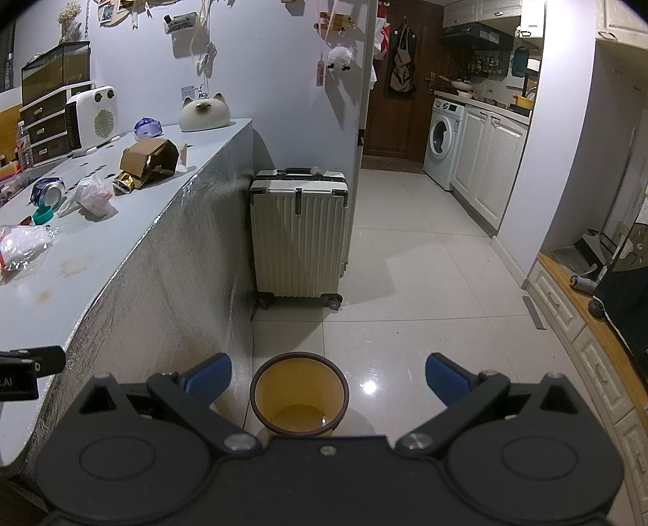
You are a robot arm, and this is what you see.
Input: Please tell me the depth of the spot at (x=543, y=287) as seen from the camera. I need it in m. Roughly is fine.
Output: It's roughly 1.3 m from the lens.
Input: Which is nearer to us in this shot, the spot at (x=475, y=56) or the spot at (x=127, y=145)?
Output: The spot at (x=127, y=145), it seems.
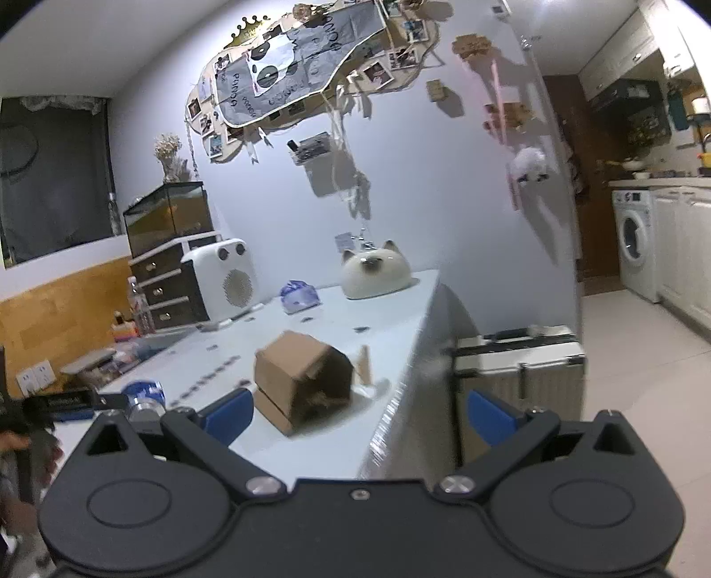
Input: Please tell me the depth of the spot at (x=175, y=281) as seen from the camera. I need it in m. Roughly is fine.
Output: It's roughly 1.0 m from the lens.
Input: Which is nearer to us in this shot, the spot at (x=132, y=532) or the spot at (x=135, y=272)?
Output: The spot at (x=132, y=532), it seems.
